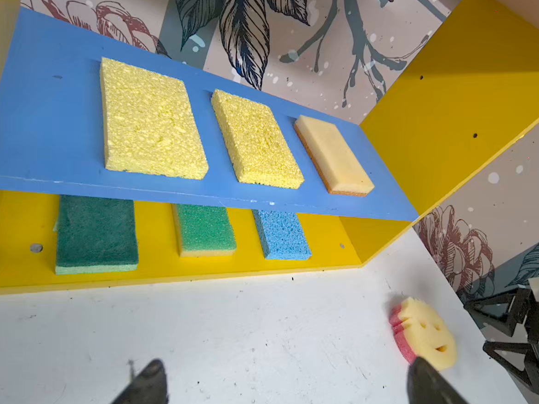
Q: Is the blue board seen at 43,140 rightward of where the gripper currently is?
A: No.
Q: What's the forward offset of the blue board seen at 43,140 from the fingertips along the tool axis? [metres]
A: 0.146
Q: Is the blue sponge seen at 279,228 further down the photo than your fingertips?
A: No.
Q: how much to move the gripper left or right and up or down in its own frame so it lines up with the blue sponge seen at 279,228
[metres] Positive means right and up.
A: [-0.008, -0.165]
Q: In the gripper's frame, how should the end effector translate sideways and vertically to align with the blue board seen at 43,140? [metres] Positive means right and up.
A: [-0.168, 0.022]
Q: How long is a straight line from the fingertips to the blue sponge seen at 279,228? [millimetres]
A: 372
